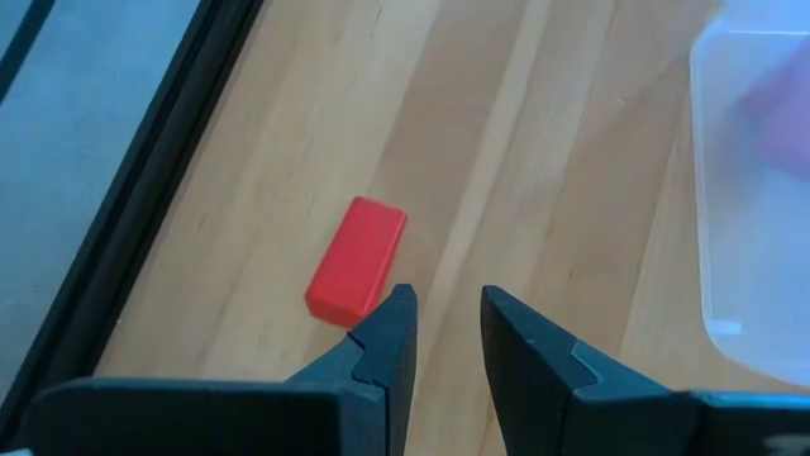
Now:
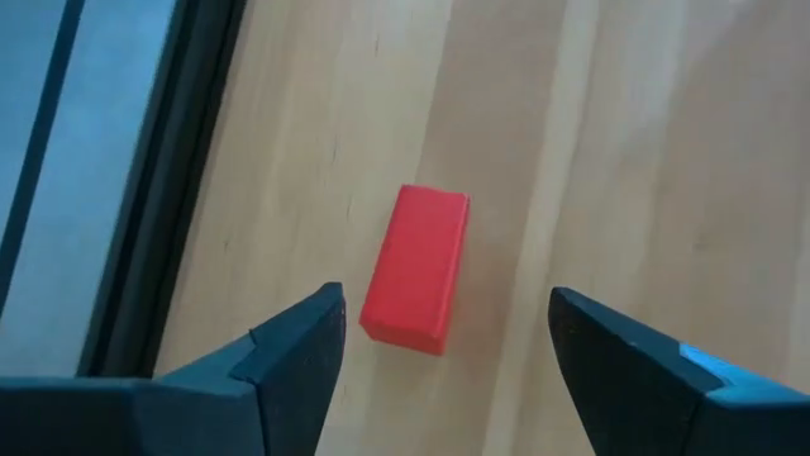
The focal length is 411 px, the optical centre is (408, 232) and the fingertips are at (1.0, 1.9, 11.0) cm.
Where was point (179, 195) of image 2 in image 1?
[166, 177]
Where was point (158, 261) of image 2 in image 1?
[139, 231]
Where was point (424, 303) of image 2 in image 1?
[357, 289]
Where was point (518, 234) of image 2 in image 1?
[440, 246]
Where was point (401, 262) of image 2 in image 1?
[345, 255]
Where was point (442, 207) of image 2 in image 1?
[384, 217]
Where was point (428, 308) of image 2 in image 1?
[360, 293]
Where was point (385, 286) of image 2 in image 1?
[329, 272]
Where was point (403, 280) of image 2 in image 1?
[344, 269]
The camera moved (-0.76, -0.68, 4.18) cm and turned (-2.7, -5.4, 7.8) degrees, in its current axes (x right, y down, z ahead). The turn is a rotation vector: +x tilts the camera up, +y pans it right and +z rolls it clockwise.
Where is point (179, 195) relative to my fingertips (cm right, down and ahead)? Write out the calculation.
Match in image 1: (166, 177)
Lens distortion: small
With the camera's turn undone = (166, 177) rotated by (2.7, 5.4, -7.8) degrees = (208, 190)
Shift in x = 208 - 179 = 29 px
Pixels from centre = 208 - 408 = -200 px
Depth = (focal length × move right - pixels from centre × move ahead) / shift = (411 × (-0.76) - (-200) × 4.18) / 29 = (-312.36 - (-836)) / 29 = 523.64 / 29 = 18.1 cm
Right of the camera = (x - centre x) × depth / focal length = (179 - 408) × 18.1 / 411 = -10.1 cm
Down from the camera = (y - centre y) × depth / focal length = (195 - 232) × 18.1 / 411 = -1.6 cm
Offset = (right, down, depth) - fingertips = (-10.1, -1.6, 18.1) - (1.0, 1.9, 11.0) = (-11.1, -3.5, 7.1) cm
Between the fingers? no
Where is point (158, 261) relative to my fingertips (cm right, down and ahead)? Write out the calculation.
Match in image 1: (139, 231)
Lens distortion: small
With the camera's turn undone = (139, 231) rotated by (2.7, 5.4, -7.8) degrees = (192, 244)
Shift in x = 192 - 158 = 34 px
Pixels from centre = 192 - 408 = -216 px
Depth = (focal length × move right - pixels from centre × move ahead) / shift = (411 × (-0.76) - (-216) × 4.18) / 34 = (-312.36 - (-902.88)) / 34 = 590.52 / 34 = 17.4 cm
Right of the camera = (x - centre x) × depth / focal length = (158 - 408) × 17.4 / 411 = -10.6 cm
Down from the camera = (y - centre y) × depth / focal length = (261 - 232) × 17.4 / 411 = 1.2 cm
Offset = (right, down, depth) - fingertips = (-10.6, 1.2, 17.4) - (1.0, 1.9, 11.0) = (-11.6, -0.7, 6.4) cm
Between the fingers? no
